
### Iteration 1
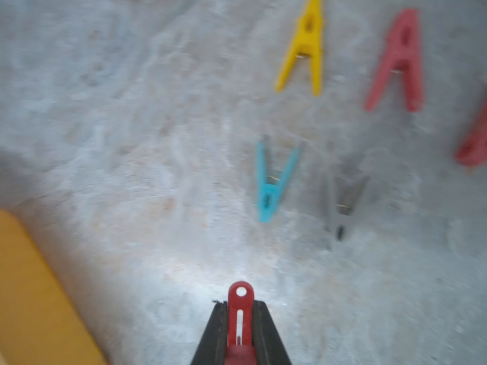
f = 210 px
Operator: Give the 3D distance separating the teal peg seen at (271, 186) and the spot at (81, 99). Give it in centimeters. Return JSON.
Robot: {"answer_cm": 19.6}
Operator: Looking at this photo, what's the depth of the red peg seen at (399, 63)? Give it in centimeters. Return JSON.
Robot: {"answer_cm": 13.9}

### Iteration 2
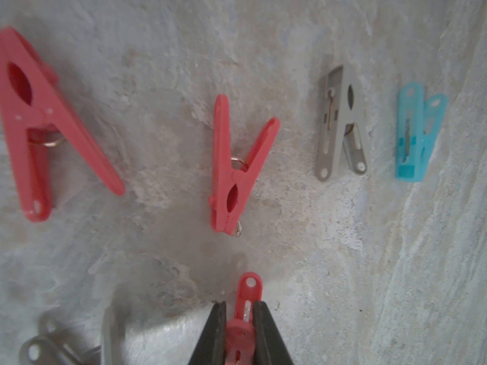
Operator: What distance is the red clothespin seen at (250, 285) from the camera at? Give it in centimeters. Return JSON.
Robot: {"answer_cm": 10.6}

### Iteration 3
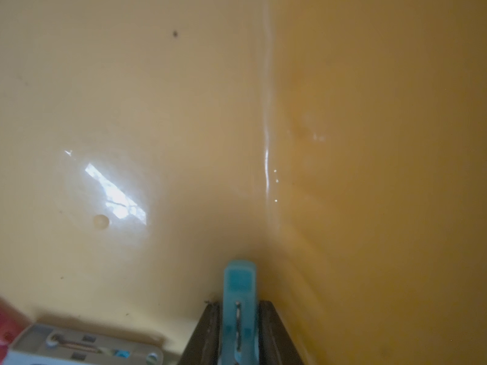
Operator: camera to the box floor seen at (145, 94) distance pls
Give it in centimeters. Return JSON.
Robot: {"answer_cm": 6.9}
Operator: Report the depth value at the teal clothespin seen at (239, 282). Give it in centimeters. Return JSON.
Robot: {"answer_cm": 7.9}
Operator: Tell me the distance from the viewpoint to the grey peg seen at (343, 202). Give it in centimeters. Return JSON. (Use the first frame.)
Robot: {"answer_cm": 15.6}

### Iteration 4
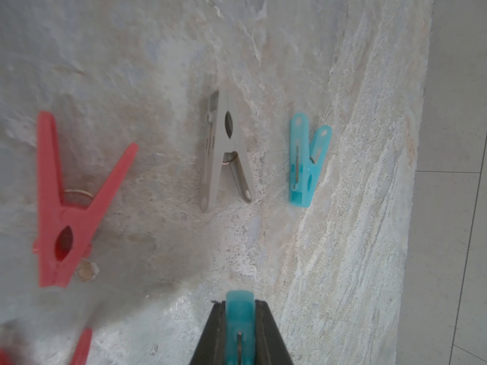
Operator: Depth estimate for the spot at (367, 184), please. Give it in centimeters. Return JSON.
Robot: {"answer_cm": 20.6}
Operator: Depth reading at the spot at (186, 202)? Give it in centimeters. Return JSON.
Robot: {"answer_cm": 10.6}
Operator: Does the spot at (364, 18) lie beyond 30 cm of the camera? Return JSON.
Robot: {"answer": false}
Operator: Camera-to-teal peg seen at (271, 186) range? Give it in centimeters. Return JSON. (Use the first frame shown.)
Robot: {"answer_cm": 15.8}

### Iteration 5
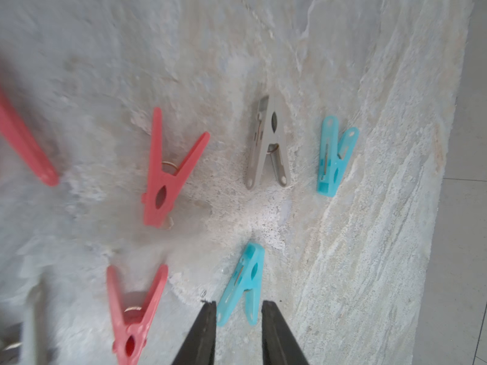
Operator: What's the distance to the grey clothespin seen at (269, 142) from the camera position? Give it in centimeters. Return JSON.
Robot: {"answer_cm": 13.1}
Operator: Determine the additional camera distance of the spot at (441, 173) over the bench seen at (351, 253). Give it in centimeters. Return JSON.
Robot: {"answer_cm": 6.5}
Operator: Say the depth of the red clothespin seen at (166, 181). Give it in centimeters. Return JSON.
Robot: {"answer_cm": 10.4}
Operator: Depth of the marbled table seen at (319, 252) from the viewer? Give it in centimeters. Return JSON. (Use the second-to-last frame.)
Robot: {"answer_cm": 17.2}
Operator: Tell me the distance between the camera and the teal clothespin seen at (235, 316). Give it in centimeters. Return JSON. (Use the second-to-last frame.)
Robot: {"answer_cm": 7.9}
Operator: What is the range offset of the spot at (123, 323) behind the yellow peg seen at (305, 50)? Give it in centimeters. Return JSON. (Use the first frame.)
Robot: {"answer_cm": 4.7}
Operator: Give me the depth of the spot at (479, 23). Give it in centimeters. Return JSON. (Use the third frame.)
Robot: {"answer_cm": 8.3}
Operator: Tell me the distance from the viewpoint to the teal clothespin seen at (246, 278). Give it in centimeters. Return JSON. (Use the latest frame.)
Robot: {"answer_cm": 13.4}
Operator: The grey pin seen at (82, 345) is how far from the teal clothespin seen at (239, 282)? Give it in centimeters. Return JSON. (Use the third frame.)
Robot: {"answer_cm": 7.0}
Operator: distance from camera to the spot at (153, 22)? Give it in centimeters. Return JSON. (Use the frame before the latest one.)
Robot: {"answer_cm": 9.2}
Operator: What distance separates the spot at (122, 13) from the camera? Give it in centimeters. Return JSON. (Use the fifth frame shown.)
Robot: {"answer_cm": 9.9}
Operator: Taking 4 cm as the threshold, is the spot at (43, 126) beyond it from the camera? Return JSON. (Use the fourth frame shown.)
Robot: {"answer": true}
